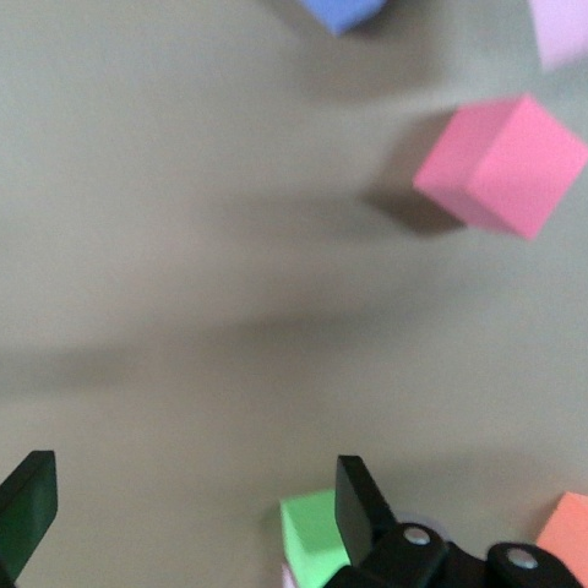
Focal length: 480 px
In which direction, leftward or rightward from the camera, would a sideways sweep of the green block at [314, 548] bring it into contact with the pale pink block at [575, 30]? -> rightward
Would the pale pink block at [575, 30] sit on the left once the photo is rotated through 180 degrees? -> yes
